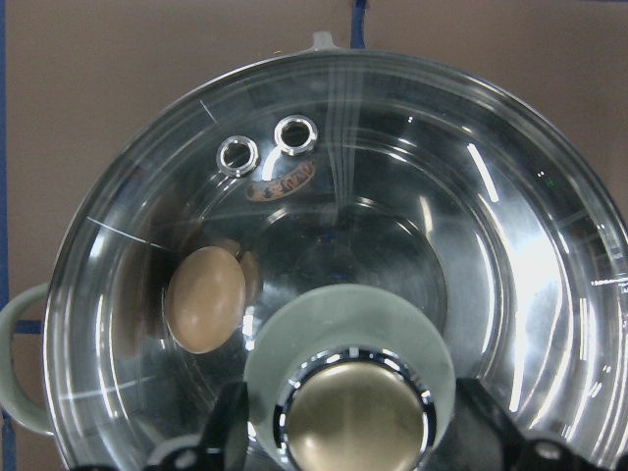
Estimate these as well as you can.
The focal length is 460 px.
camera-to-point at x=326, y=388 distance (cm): 12.2
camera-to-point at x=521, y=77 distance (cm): 30.4
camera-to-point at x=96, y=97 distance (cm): 30.7
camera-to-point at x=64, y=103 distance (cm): 30.8
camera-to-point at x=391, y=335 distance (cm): 13.8
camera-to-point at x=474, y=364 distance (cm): 26.7
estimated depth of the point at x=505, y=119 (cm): 18.3
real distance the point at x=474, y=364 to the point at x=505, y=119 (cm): 14.9
